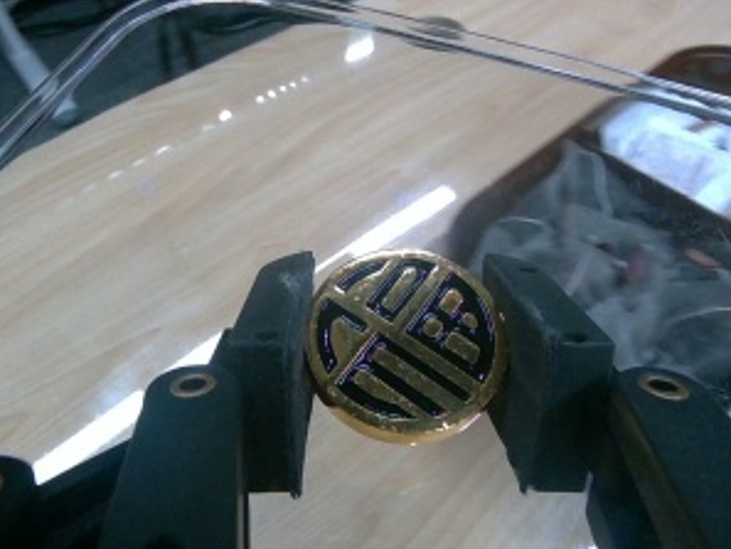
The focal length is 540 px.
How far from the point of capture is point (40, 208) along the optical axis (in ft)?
1.096

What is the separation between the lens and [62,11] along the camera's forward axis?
164.7cm

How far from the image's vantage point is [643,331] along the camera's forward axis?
0.222 metres

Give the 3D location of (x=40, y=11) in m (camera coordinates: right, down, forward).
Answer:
(-1.014, -0.822, 1.629)

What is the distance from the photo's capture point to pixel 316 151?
0.361m

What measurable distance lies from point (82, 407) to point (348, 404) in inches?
8.57

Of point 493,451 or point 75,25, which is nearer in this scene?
point 493,451

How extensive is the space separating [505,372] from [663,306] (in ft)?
0.573

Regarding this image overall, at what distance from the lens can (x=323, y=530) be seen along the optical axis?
219 mm

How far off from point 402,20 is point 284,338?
0.448 m

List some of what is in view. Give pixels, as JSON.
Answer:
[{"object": "knob", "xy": [404, 345]}]

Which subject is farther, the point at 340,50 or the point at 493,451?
the point at 340,50

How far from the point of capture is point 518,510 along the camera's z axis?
0.733 feet

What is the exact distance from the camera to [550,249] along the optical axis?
23.8 centimetres

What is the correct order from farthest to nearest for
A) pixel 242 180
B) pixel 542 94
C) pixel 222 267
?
pixel 542 94 → pixel 242 180 → pixel 222 267

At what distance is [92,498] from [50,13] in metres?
2.021

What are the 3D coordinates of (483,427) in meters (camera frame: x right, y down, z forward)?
(0.054, 0.070, 0.245)

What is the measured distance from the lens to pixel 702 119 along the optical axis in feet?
1.084
